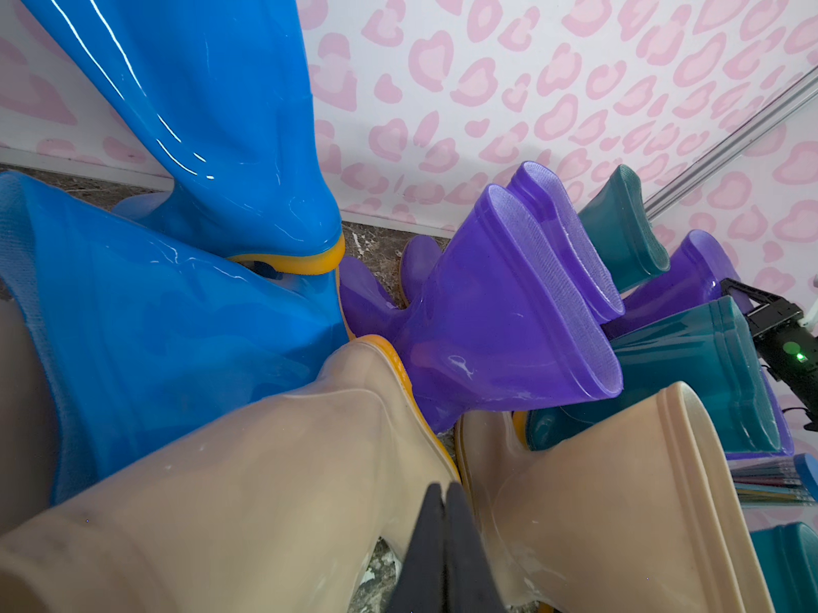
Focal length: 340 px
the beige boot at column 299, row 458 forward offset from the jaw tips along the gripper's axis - 0.053 m.
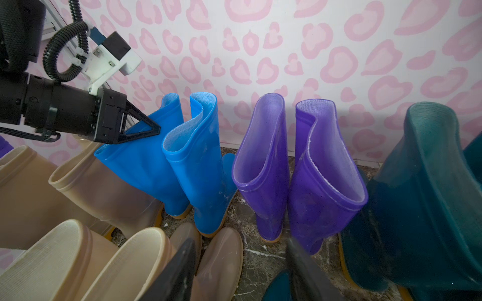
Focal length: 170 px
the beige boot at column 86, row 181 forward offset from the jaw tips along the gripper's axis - 0.164 m.
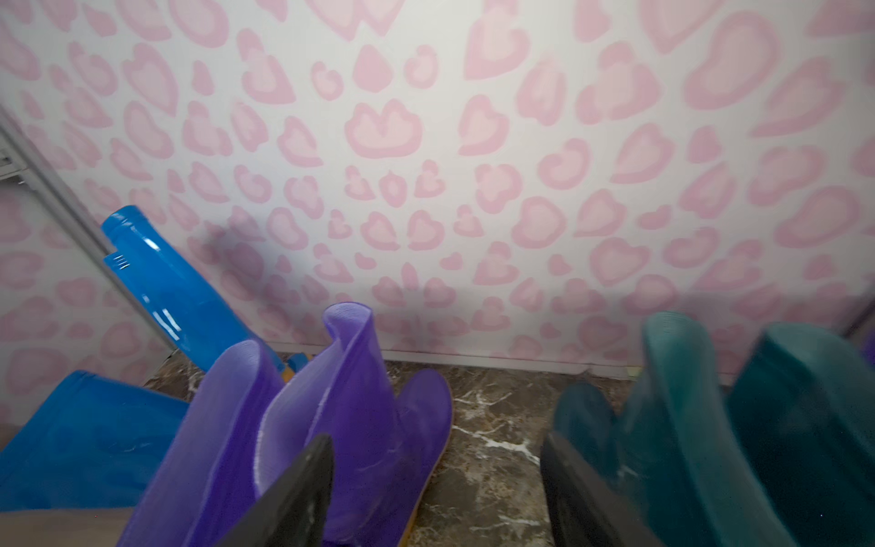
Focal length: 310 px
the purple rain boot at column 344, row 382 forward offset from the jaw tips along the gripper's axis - 0.112 m.
